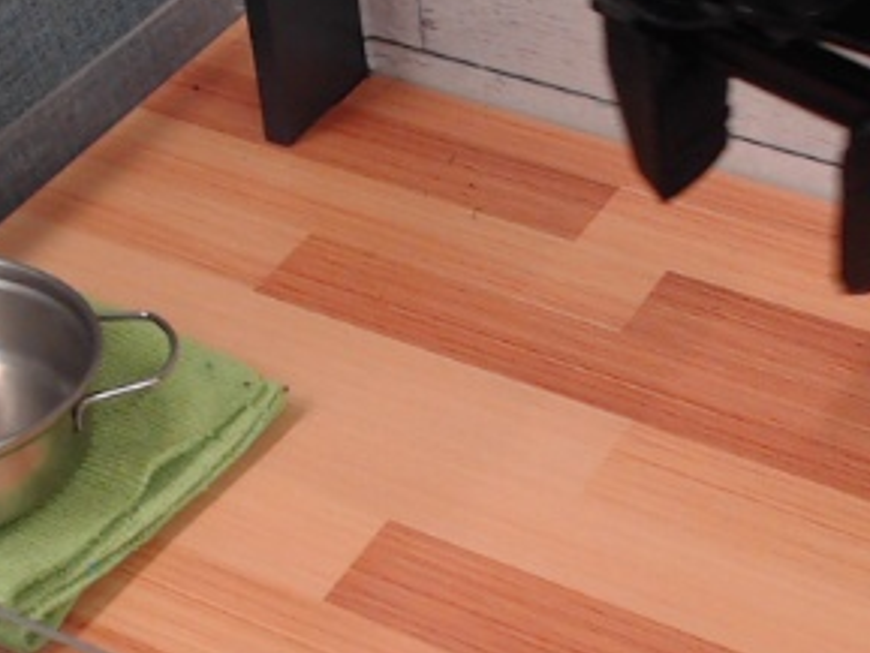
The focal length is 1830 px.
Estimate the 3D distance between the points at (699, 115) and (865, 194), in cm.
6.4
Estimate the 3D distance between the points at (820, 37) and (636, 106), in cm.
6.0
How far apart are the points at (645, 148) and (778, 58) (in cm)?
4.7
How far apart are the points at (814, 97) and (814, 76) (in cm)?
0.5
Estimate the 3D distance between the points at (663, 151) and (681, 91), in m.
0.015
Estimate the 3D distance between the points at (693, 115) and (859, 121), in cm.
6.3
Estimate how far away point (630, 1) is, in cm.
39.1
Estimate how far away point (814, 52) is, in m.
0.383
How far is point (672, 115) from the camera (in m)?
0.415
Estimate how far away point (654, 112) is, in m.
0.409
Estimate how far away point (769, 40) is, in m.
0.386
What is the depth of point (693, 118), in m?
0.424
